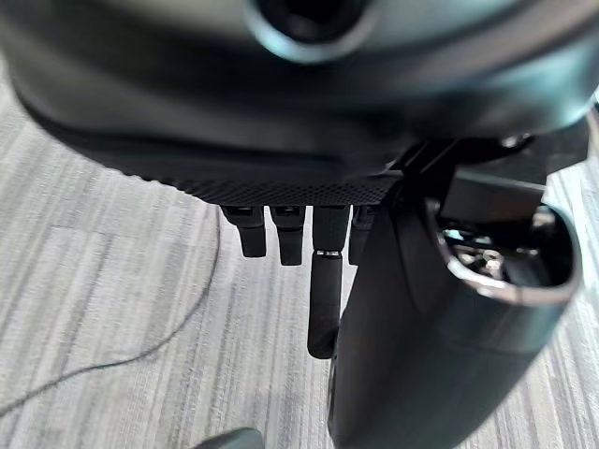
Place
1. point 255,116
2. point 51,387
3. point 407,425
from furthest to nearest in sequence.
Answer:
point 51,387
point 407,425
point 255,116

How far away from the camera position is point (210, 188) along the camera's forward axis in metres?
0.084

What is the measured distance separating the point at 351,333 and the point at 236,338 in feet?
1.849

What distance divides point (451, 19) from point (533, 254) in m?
0.051

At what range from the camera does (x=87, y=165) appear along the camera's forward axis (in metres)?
0.638

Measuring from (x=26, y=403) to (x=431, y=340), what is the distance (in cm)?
73.2

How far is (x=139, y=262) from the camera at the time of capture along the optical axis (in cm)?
60.5

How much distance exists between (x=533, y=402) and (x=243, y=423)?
2.481 ft

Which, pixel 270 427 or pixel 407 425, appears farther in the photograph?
pixel 270 427

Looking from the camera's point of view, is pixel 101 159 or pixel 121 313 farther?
pixel 121 313

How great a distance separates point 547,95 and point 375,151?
3.0 centimetres

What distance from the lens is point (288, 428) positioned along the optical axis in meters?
0.570

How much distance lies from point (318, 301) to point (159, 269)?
571 mm

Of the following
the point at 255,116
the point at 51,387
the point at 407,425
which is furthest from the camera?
the point at 51,387

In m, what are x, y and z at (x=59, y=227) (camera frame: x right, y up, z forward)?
(-0.529, 0.016, 0.591)

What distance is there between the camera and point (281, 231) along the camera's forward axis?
155 mm

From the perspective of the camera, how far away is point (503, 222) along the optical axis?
64mm

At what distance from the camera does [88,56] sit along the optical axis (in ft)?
0.149

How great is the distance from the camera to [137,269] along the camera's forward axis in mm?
599

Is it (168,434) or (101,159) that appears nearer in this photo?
(101,159)

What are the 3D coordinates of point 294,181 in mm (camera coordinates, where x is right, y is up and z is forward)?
(-5, 14, 73)

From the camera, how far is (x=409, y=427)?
7.8cm

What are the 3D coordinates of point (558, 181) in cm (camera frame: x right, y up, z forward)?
(88.4, 19.6, 102.0)
